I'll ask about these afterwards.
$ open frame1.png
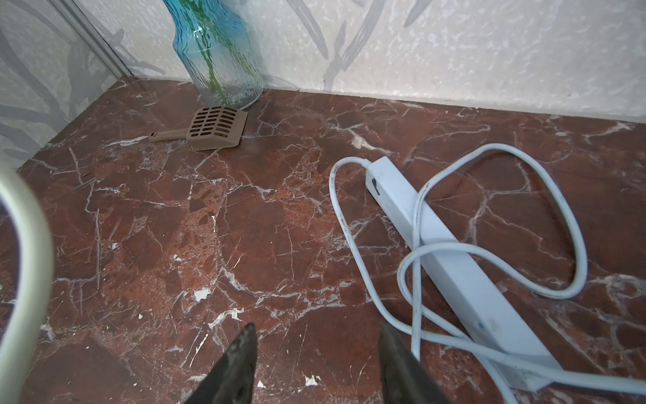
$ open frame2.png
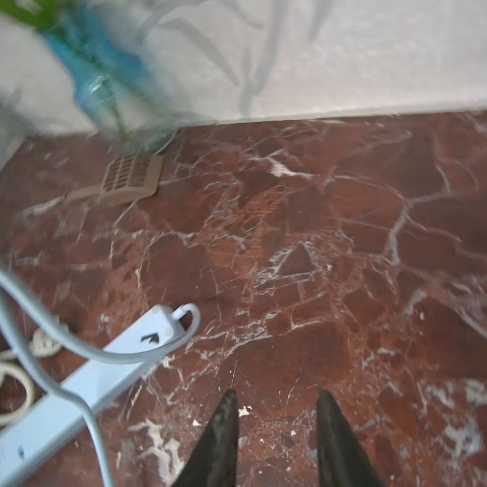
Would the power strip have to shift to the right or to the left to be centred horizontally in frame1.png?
left
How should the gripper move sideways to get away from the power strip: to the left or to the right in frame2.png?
right
